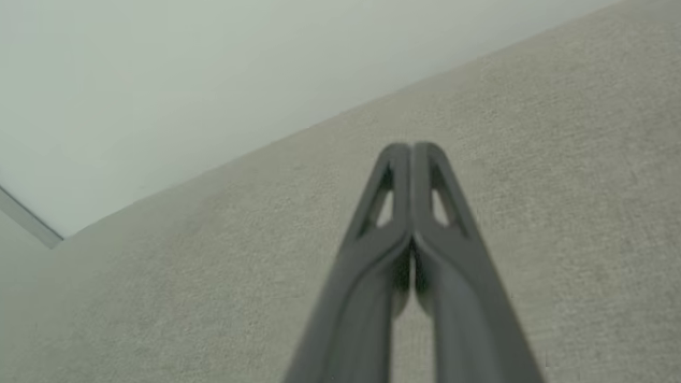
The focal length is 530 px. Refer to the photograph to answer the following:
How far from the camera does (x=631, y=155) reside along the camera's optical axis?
27.3cm

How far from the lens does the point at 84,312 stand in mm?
522

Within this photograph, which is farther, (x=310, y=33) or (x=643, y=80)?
(x=310, y=33)

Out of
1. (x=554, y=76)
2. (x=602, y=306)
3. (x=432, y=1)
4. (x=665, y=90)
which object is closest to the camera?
(x=602, y=306)

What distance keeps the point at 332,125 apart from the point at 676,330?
15.58 inches

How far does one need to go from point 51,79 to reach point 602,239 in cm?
87.8

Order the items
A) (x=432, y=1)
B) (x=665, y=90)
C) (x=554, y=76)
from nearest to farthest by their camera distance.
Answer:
(x=665, y=90)
(x=554, y=76)
(x=432, y=1)

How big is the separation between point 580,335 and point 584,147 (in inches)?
4.82

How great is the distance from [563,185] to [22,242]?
3.651 feet

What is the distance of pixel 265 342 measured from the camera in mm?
340

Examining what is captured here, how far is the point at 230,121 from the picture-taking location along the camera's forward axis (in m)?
0.832

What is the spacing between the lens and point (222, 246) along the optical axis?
1.508ft

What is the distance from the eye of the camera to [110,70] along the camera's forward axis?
0.826 metres

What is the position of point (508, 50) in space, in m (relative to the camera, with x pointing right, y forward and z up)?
(0.157, 0.466, 0.132)

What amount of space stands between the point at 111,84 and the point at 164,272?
0.479 metres

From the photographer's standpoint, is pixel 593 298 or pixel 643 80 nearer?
pixel 593 298

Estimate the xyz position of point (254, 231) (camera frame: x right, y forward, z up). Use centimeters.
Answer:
(-7.0, 44.9, -3.2)

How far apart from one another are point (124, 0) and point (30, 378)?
1.616 ft

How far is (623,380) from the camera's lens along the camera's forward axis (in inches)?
8.03

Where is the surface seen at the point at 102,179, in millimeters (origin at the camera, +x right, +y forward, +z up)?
(-426, 1003, 26)

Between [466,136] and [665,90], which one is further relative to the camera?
[466,136]

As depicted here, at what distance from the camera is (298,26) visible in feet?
2.285

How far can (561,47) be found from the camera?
40.8 cm
